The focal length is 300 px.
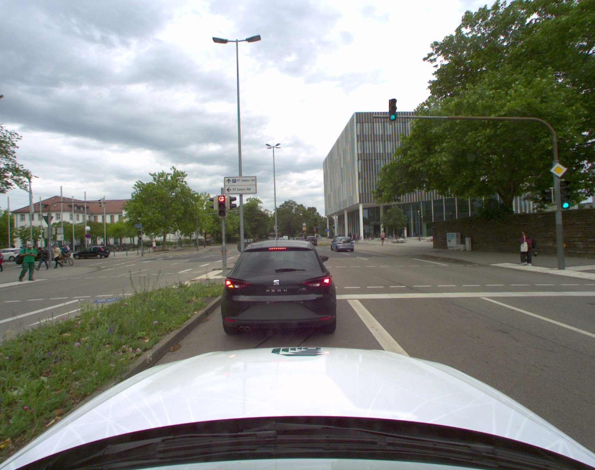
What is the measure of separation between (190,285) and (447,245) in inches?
878

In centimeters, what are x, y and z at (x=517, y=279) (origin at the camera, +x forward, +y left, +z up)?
(978, -702, -140)

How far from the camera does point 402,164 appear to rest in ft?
68.1

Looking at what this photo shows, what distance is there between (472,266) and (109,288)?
50.0 ft

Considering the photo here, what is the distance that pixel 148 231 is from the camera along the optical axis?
45.4 metres

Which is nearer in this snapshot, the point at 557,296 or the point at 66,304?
the point at 557,296

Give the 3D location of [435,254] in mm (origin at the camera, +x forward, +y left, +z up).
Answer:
(21171, -9558, -1317)

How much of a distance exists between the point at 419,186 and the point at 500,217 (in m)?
5.28

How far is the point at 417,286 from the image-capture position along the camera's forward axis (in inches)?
337

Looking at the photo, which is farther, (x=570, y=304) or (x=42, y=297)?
(x=42, y=297)

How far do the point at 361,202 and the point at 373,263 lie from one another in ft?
168

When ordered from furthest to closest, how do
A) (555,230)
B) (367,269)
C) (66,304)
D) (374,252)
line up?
(374,252)
(555,230)
(367,269)
(66,304)

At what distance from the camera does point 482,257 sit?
17.1 metres

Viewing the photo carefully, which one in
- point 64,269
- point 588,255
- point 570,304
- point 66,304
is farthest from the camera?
point 64,269

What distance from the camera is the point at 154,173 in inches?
1700

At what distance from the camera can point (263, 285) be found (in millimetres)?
4160

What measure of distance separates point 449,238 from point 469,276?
47.5 feet

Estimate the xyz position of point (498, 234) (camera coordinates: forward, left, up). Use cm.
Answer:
(1955, -1281, 5)

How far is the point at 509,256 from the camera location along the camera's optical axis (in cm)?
1646

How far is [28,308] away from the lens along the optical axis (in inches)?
294

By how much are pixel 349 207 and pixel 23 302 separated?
72.9 m

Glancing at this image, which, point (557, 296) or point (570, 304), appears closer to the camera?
point (570, 304)

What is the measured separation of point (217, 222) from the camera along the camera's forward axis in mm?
71736
